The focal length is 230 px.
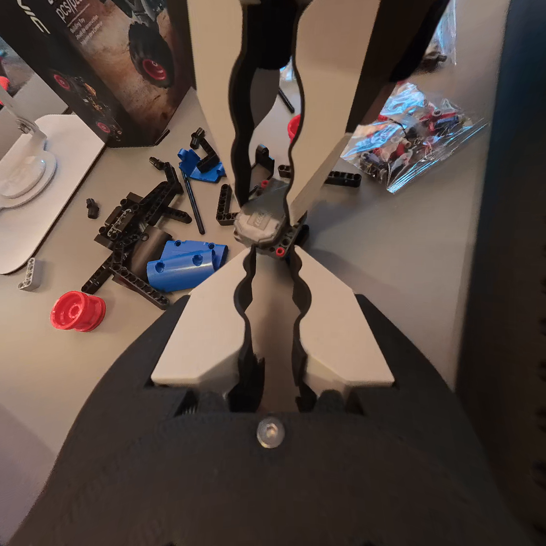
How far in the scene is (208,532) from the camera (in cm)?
3.7

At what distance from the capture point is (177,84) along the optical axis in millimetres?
273

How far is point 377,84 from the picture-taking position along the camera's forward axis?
79 millimetres

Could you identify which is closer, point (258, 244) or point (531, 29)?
point (258, 244)

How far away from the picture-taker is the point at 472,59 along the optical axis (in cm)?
21.0

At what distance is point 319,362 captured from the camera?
67mm

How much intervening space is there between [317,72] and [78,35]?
0.226 metres

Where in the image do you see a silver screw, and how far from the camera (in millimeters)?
(270, 436), 53 millimeters

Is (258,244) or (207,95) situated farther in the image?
(258,244)

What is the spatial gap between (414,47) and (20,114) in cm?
43.0

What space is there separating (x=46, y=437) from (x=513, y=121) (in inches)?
16.13

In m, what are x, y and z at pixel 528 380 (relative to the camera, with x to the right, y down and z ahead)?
(0.121, 0.051, 0.108)

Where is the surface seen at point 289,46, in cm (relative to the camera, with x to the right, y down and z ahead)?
(0.8, -10.9, 11.0)

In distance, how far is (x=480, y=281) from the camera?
138mm

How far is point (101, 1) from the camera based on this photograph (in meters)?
0.188

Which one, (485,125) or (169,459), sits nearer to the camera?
(169,459)

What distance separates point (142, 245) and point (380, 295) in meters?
0.194

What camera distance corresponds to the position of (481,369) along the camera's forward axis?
0.392ft
